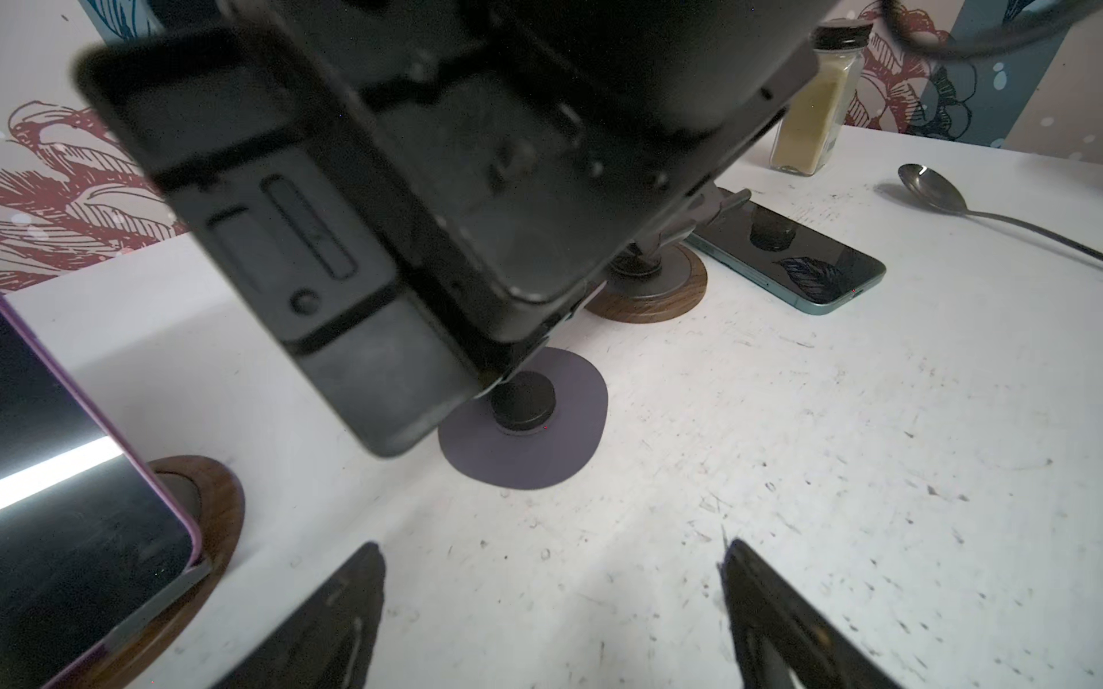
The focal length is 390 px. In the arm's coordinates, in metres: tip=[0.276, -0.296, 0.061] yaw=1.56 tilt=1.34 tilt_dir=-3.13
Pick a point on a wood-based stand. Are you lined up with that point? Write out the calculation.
Wood-based stand: at (209, 512)
Going straight down, the gripper lands at: (561, 628)
Error right in the image ~ -0.143 m
Error up in the image ~ 0.037 m
Image right, in the arm's axes = (cos(yaw), sin(yaw)) = (cos(1.56), sin(1.56)) = (0.011, 1.000)
Image up, in the arm's axes = (-sin(yaw), cos(yaw)) = (-1.000, 0.011)
Move = error right * image right + error up * image up = -0.143 * (0.011, 1.000) + 0.037 * (-1.000, 0.011) = (-0.039, -0.143) m
Target = tip + move = (0.276, -0.296) + (-0.039, -0.143) = (0.237, -0.439) m
Length of the move = sqrt((-0.039)**2 + (-0.143)**2) = 0.148 m
Lined up (within 0.02 m)? 0.148 >= 0.02, so no
